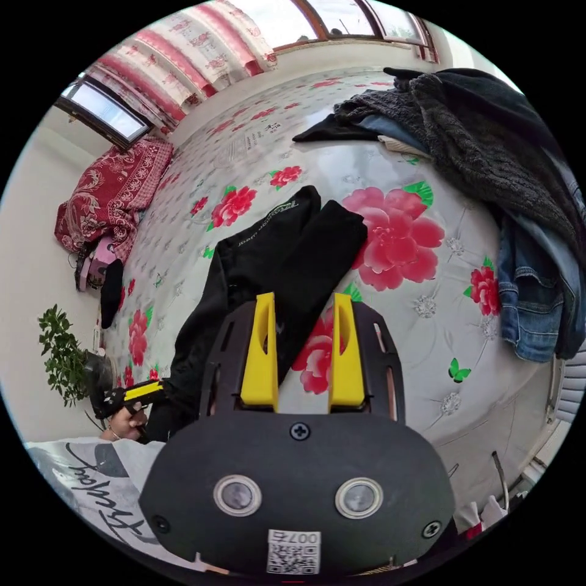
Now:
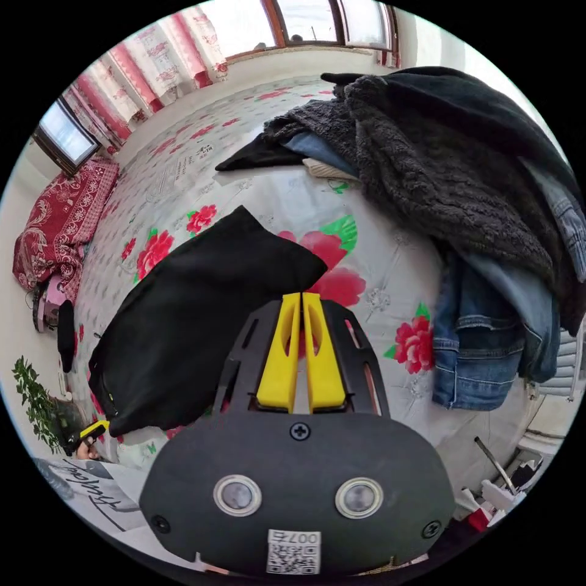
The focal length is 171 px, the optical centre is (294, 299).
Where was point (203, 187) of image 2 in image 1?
[283, 153]
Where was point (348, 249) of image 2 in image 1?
[427, 204]
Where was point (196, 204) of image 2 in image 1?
[277, 166]
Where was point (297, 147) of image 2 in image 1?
[370, 126]
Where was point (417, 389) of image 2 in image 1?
[488, 331]
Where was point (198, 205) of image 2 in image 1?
[280, 166]
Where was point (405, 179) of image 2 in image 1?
[467, 154]
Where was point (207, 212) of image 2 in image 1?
[292, 171]
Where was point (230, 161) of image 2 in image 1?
[308, 133]
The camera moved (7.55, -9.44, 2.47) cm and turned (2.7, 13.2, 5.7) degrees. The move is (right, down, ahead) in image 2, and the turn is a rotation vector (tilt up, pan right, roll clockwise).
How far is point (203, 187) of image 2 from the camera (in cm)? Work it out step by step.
Same point in image 1: (283, 153)
Lens distortion: too large to triangulate
Estimated depth ~ 35.8 cm
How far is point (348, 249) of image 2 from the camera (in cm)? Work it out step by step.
Same point in image 1: (427, 204)
Lens distortion: too large to triangulate
Estimated depth ~ 24.2 cm
